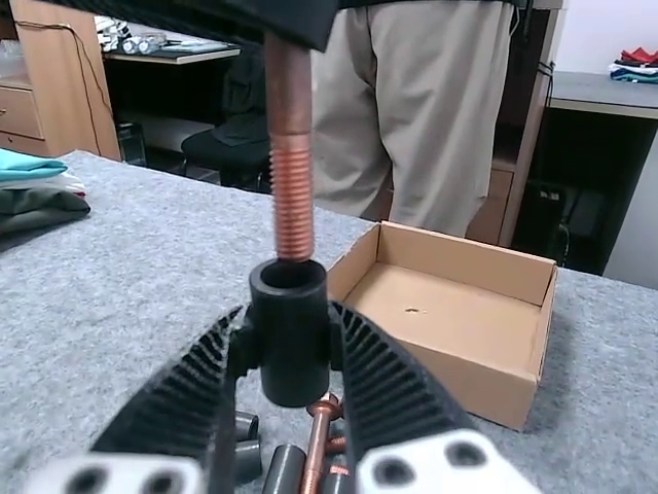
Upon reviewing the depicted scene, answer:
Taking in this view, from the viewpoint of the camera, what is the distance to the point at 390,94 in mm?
682

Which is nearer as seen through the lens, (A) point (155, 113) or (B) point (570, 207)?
(B) point (570, 207)

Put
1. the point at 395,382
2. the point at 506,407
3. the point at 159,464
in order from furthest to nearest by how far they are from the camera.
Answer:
the point at 506,407 → the point at 395,382 → the point at 159,464

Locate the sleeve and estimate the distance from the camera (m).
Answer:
[288, 319], 0.113 m

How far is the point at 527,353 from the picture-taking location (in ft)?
1.047

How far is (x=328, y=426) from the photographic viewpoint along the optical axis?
24.7 cm

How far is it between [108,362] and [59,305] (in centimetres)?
8.8

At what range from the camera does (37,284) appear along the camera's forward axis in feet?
1.277

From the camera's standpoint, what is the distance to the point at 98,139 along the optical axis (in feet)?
5.078

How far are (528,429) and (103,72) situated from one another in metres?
1.604

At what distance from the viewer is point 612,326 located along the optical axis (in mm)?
345

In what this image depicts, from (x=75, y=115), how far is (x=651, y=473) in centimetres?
161.8

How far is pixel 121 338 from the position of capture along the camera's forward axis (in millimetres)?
331

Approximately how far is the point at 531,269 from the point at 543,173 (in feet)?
3.561

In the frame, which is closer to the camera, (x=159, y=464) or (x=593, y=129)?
(x=159, y=464)

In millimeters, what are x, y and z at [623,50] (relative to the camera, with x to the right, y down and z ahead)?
(803, -505, 1251)

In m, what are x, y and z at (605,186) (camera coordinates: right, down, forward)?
(0.790, -0.148, 1.318)

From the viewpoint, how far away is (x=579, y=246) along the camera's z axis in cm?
143.5
